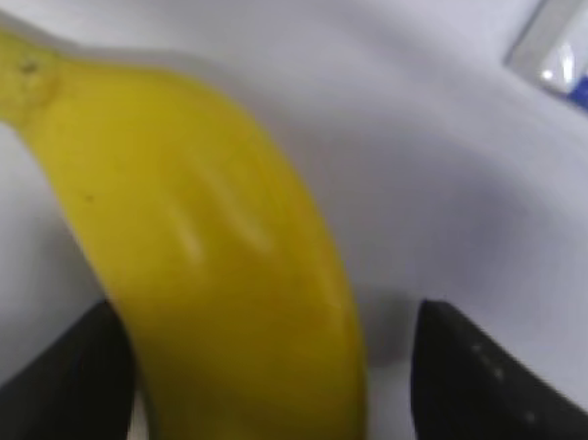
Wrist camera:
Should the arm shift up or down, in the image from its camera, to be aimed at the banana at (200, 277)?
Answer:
Up, in its own frame.
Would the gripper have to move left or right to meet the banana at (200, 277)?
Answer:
Left.
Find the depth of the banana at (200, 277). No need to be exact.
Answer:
Looks like 4 inches.
